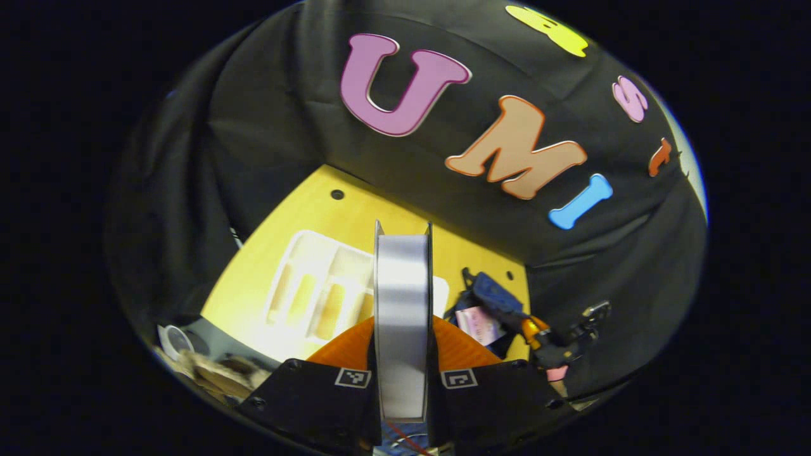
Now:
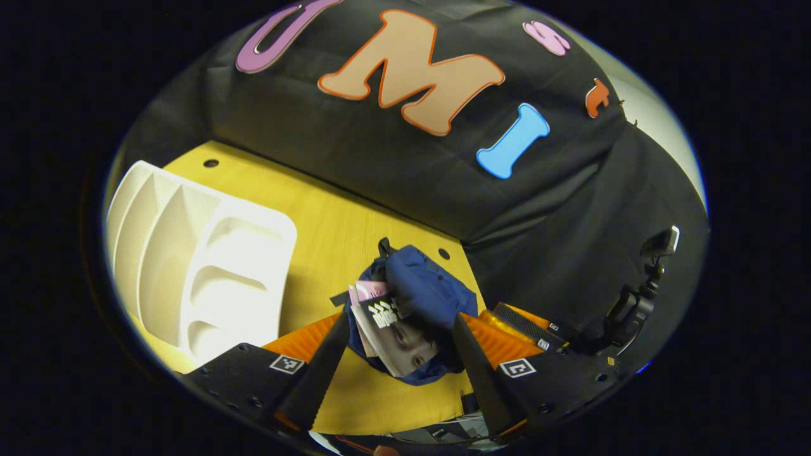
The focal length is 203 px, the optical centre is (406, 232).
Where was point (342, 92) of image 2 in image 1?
[463, 170]
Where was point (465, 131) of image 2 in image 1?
[544, 195]
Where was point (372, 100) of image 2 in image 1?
[483, 176]
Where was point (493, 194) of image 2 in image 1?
[556, 239]
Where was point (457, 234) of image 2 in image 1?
[523, 259]
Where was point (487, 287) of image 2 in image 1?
[536, 299]
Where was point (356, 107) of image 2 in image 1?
[470, 178]
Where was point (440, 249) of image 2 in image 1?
[507, 272]
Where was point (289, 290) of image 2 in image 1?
hidden
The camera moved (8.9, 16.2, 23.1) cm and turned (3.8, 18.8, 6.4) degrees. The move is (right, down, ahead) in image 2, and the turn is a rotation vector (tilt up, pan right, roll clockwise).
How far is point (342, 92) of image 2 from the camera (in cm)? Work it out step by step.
Same point in image 1: (463, 170)
Lens distortion: too large to triangulate
Depth by eye ≈ 32.1 cm
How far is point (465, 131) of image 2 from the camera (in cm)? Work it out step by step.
Same point in image 1: (544, 195)
Lens distortion: too large to triangulate
Depth by eye ≈ 44.0 cm
